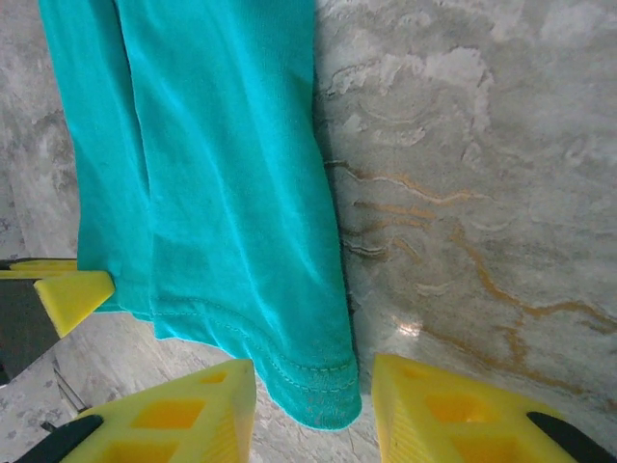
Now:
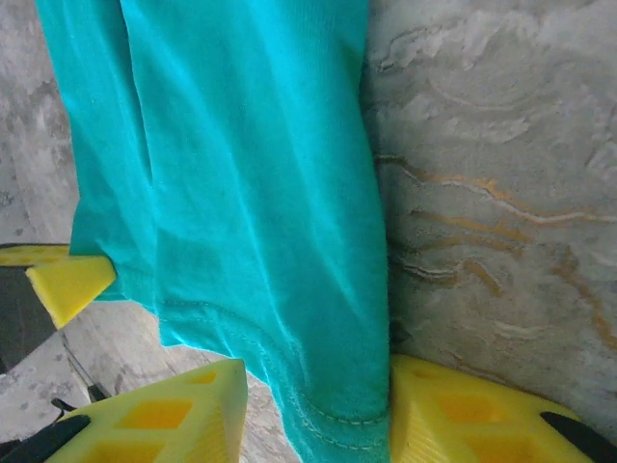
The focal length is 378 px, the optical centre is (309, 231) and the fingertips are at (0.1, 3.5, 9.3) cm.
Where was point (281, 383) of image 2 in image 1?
[263, 356]
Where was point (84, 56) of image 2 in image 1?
[90, 88]
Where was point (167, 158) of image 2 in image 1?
[162, 172]
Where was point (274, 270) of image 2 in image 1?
[253, 258]
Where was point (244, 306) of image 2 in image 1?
[228, 297]
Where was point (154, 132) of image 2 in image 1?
[152, 151]
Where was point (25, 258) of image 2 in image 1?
[32, 273]
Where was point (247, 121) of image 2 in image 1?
[228, 138]
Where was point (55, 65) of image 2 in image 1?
[62, 96]
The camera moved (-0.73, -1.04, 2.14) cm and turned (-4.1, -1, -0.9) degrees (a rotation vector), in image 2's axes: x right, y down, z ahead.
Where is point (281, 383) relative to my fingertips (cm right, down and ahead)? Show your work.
Match in image 1: (263, 356)
Lens distortion: small
Without the rotation = (263, 356) rotated by (4.1, 1, 0.9) degrees = (269, 326)
Parallax in y = 326 − 383 = -57 px
Pixels from centre = 326 − 231 = 95 px
Depth = (focal length × move down − pixels from centre × move ahead) / parallax = (378 × (-1.04) − 95 × 2.14) / (-57) = (-393.12 − 203.3) / (-57) = -596.42 / (-57) = 10.5 cm
Right of the camera = (x − centre x) × depth / focal length = (281 − 309) × 10.5 / 378 = -0.8 cm
Down from the camera = (y − centre y) × depth / focal length = (383 − 231) × 10.5 / 378 = 4.2 cm
From the fingertips = (right, down, depth) − fingertips = (-0.8, 4.2, 10.5) − (0.1, 3.5, 9.3) = (-0.9, 0.7, 1.2) cm
Is that point where the fingertips would close? maybe
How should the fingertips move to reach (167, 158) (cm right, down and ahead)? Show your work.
Match in image 1: (162, 172)
Lens distortion: small
Without the rotation = (162, 172) rotated by (4.1, 1, 0.9) degrees = (169, 142)
Parallax in y = 142 − 158 = -16 px
Pixels from centre = 142 − 231 = -89 px
Depth = (focal length × move down − pixels from centre × move ahead) / parallax = (378 × (-1.04) − (-89) × 2.14) / (-16) = (-393.12 − (-190.46)) / (-16) = -202.66 / (-16) = 12.7 cm
Right of the camera = (x − centre x) × depth / focal length = (167 − 309) × 12.7 / 378 = -4.8 cm
Down from the camera = (y − centre y) × depth / focal length = (158 − 231) × 12.7 / 378 = -2.5 cm
From the fingertips = (right, down, depth) − fingertips = (-4.8, -2.5, 12.7) − (0.1, 3.5, 9.3) = (-4.9, -6.0, 3.4) cm
Is that point where the fingertips would close? no
